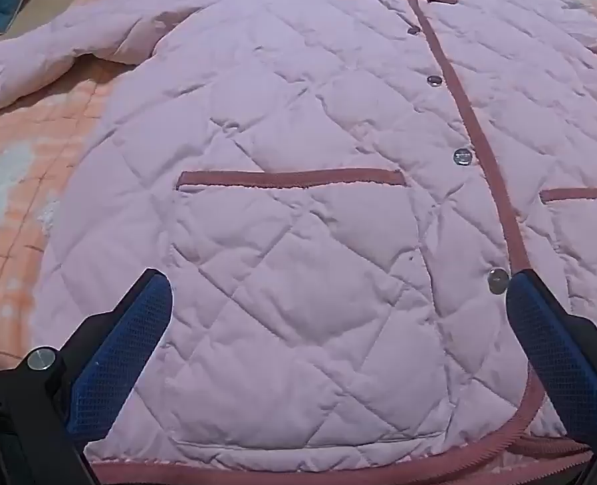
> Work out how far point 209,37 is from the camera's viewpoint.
14.0 in
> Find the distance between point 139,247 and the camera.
8.9 in
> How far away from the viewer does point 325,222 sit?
9.2 in
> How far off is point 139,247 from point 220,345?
2.9 in
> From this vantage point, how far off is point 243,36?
14.1 in
